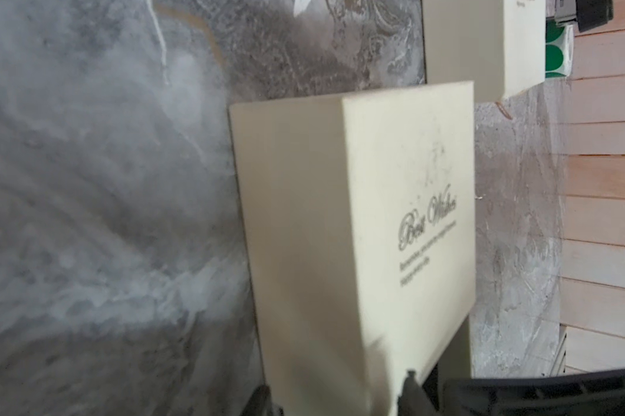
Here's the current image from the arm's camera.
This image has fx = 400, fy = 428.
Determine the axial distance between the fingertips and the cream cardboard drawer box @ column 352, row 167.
0.009 meters
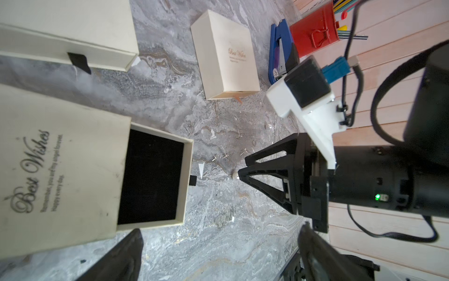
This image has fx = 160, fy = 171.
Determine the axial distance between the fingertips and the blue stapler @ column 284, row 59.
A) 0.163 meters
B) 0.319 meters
B
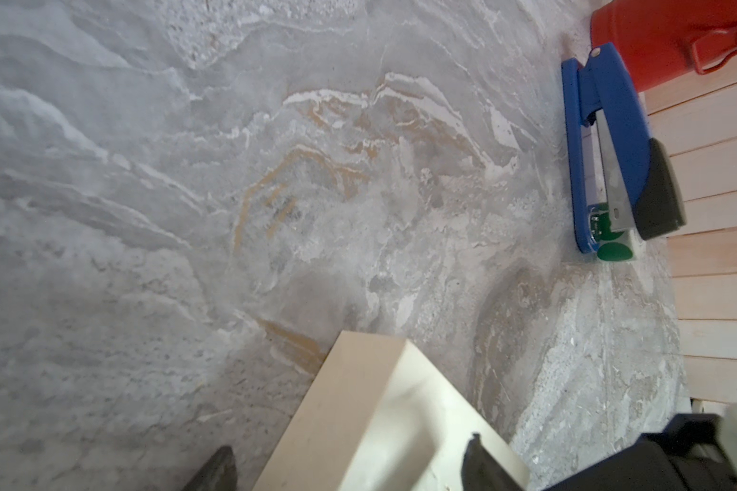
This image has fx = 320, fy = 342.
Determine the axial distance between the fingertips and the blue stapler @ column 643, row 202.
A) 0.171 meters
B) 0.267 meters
A
